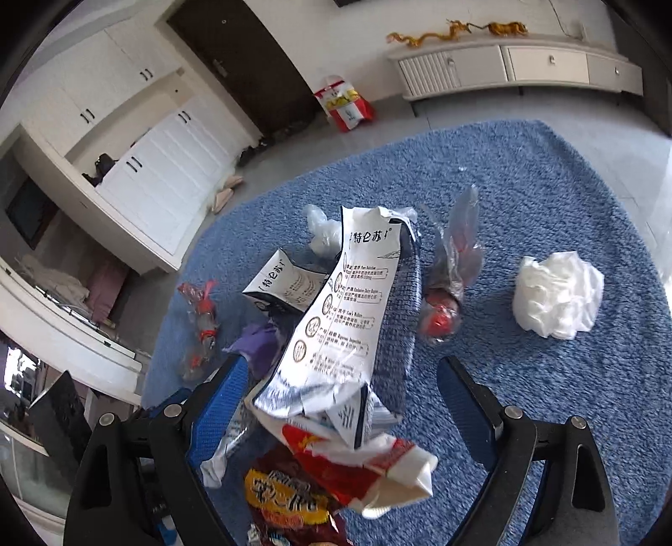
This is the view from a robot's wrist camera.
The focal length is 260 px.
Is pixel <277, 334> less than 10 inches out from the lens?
yes
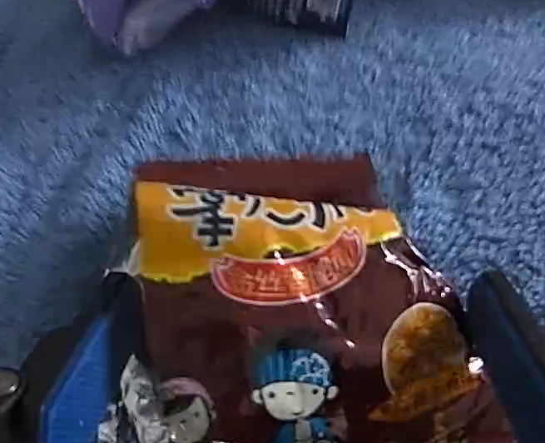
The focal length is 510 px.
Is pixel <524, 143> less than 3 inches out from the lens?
no
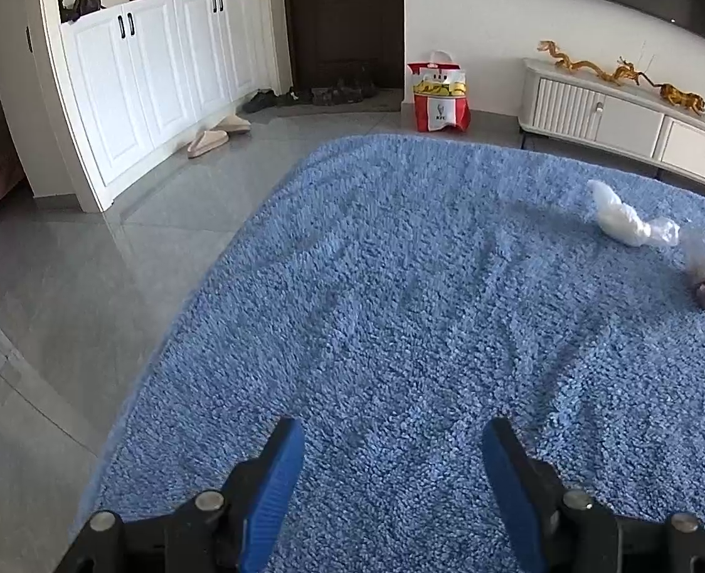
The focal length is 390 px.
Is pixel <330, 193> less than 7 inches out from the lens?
no
